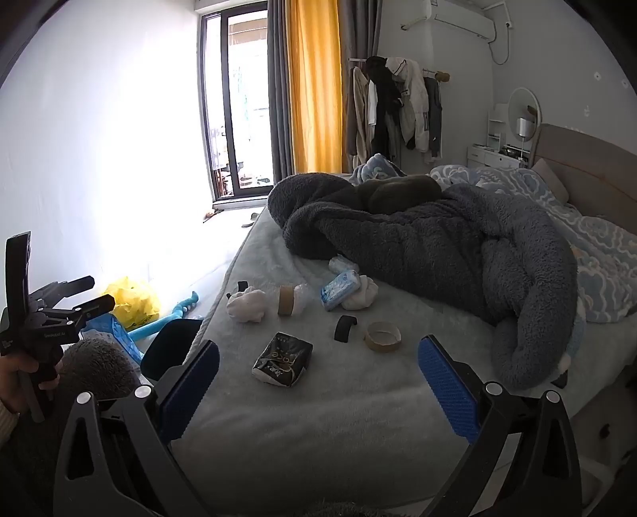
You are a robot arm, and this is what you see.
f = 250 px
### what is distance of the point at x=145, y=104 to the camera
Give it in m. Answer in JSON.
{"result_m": 1.03}

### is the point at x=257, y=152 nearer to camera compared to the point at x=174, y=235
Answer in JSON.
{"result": false}

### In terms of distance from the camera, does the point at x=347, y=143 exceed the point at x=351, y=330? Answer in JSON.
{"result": true}

